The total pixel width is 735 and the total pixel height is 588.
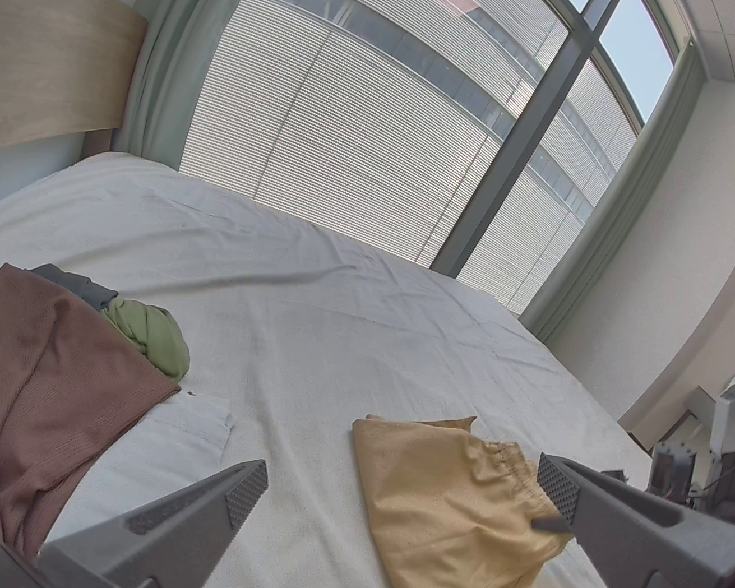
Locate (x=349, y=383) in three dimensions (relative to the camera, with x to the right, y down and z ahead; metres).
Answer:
(-0.029, 0.136, 0.434)

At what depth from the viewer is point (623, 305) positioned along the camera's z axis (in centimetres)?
151.3

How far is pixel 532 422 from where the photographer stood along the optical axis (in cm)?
55.6

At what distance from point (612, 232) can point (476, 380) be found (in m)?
1.768

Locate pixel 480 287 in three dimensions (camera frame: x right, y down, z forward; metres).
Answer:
(0.662, -0.043, 1.637)

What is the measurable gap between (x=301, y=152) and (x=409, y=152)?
0.479 meters

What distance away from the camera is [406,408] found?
1.433 ft

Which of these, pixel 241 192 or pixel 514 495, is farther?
pixel 241 192

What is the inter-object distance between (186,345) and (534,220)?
1.746m

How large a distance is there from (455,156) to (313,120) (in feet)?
2.270

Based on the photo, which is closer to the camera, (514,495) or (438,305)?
(514,495)

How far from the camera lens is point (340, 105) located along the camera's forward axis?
1.092m

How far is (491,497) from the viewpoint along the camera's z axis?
305 millimetres

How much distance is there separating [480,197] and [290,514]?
5.071ft

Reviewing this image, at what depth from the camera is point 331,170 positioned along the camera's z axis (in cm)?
121.6

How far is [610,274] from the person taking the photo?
64.21 inches

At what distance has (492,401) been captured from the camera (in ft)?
1.870

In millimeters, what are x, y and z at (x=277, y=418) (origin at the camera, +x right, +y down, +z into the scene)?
(-109, 146, 322)

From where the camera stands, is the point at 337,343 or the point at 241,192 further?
the point at 241,192

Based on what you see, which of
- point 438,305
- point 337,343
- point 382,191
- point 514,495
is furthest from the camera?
point 382,191

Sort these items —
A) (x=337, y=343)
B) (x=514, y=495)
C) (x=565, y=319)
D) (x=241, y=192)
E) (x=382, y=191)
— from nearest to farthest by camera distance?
(x=514, y=495) → (x=337, y=343) → (x=241, y=192) → (x=382, y=191) → (x=565, y=319)

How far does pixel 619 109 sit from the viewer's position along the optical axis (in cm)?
128.5
